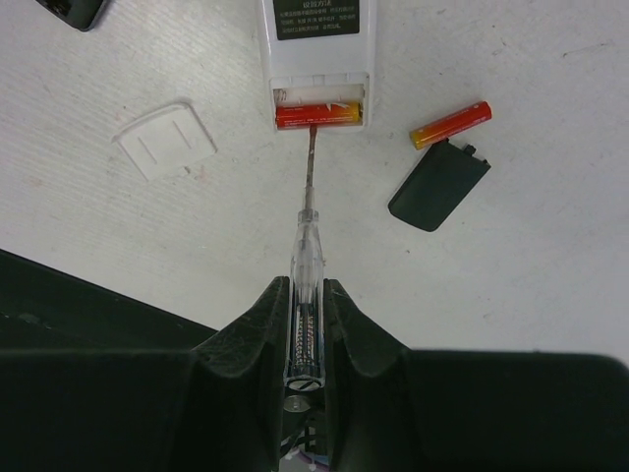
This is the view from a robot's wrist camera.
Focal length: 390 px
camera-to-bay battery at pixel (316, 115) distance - 19.7 centimetres
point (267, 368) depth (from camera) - 6.6 centimetres
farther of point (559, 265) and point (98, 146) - point (559, 265)
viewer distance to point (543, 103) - 21.1 centimetres
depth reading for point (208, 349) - 7.7 centimetres
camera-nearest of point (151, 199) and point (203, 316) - point (151, 199)
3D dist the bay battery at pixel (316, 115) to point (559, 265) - 21.8 centimetres
